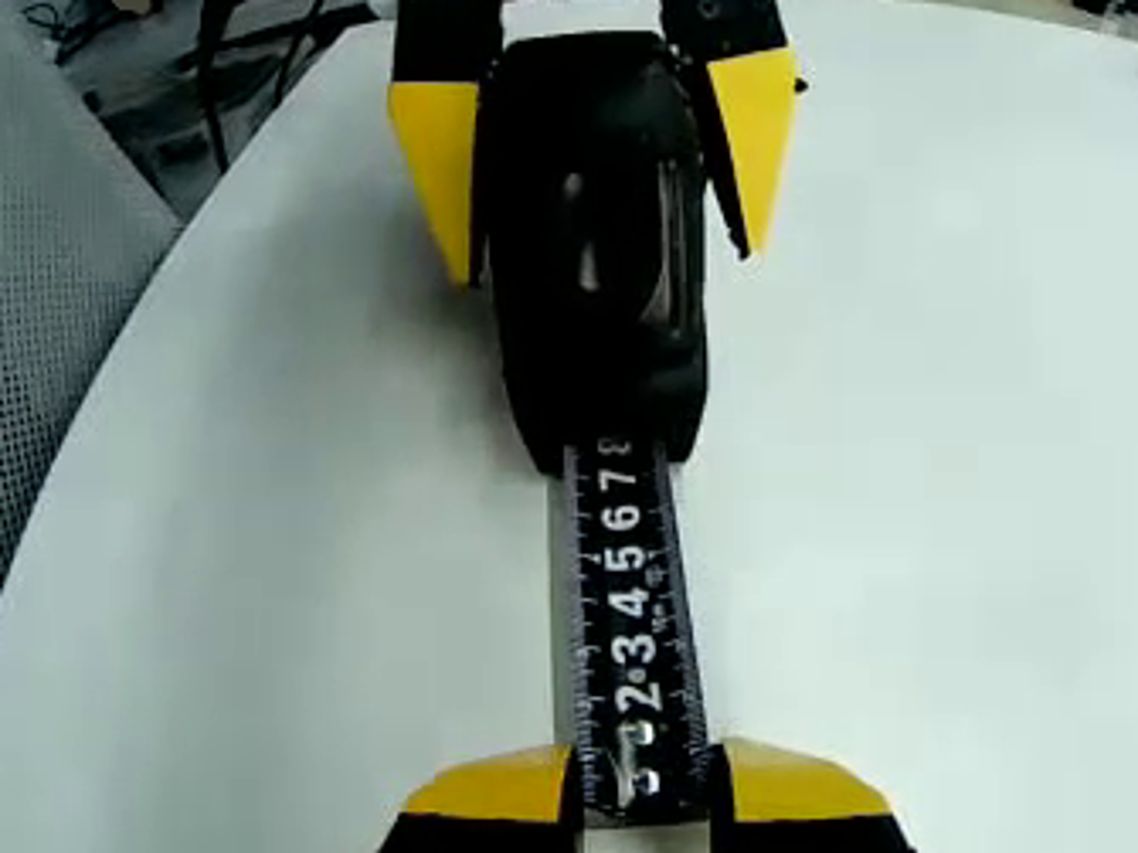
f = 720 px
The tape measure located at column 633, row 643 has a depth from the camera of 128 millimeters.
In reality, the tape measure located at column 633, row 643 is 23 millimeters wide.
